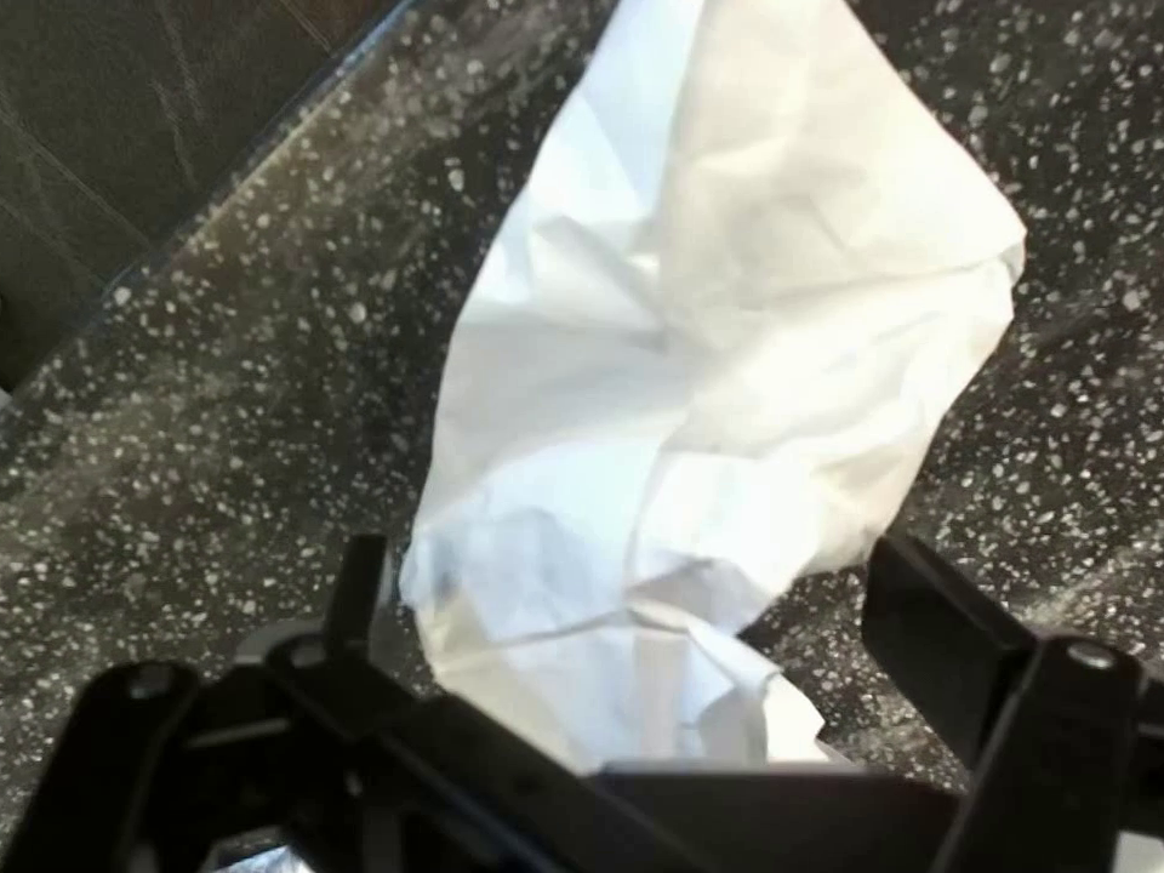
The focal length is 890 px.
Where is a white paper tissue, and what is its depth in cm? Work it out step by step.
Pixel: (736, 313)
Edges: (477, 280), (913, 476)
Apparent span = √((913 − 477)² + (476 − 280)²) = 478 px
True span ≈ 8.6 cm
Distance = focal length × true span ÷ apparent span = 890 × 8.6 ÷ 478 = 16.0 cm
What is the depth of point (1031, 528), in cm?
20.1
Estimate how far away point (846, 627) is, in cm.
21.4
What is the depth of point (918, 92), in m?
0.153
